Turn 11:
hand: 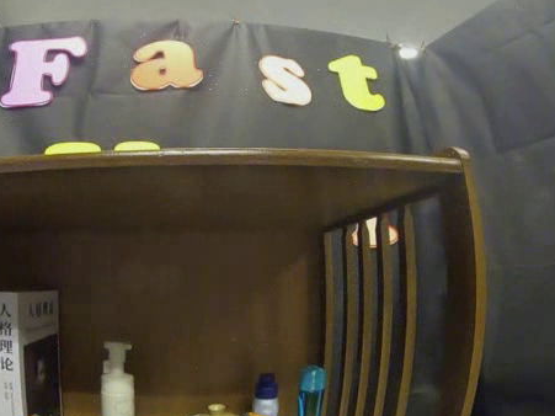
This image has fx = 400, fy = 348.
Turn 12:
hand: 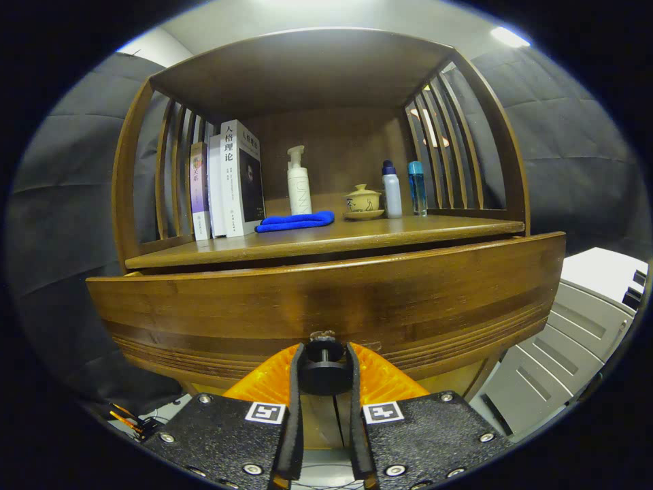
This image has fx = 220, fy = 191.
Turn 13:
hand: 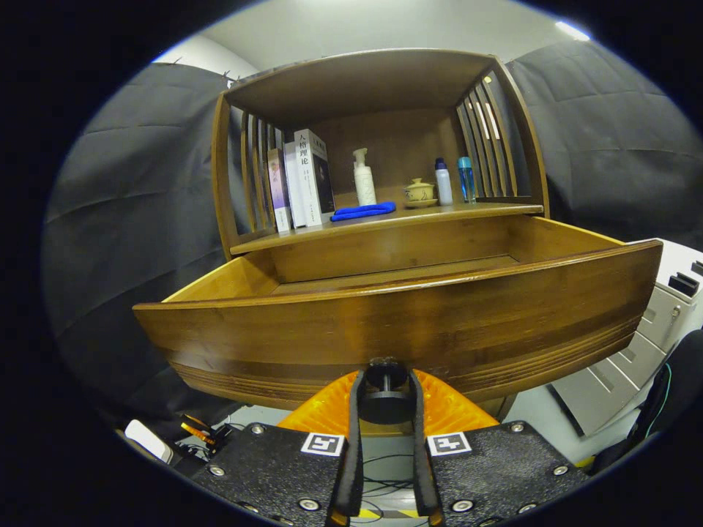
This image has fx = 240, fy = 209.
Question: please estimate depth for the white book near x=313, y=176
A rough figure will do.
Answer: Approx. 50 cm.

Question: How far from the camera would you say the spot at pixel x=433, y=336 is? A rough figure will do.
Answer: Approx. 14 cm.

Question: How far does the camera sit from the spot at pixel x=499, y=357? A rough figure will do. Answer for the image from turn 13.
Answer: Approx. 13 cm.

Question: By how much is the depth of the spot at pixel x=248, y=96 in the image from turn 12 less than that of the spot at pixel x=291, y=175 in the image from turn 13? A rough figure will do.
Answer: 14 cm.

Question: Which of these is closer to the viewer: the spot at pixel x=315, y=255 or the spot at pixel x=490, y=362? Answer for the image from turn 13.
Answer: The spot at pixel x=490, y=362.

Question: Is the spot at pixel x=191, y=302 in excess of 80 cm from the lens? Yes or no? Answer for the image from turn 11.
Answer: No.

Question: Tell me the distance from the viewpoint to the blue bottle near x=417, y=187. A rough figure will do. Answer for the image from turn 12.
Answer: Approx. 45 cm.

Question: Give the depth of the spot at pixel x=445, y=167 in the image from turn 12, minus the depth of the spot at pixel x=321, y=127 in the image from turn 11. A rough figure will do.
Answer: -90 cm.

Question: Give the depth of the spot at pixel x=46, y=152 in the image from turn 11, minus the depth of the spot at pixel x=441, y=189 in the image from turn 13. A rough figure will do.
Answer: 46 cm.

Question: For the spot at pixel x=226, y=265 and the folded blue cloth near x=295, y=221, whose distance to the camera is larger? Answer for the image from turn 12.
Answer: The folded blue cloth near x=295, y=221.

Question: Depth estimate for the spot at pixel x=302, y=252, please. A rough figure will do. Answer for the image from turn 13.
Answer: Approx. 46 cm.

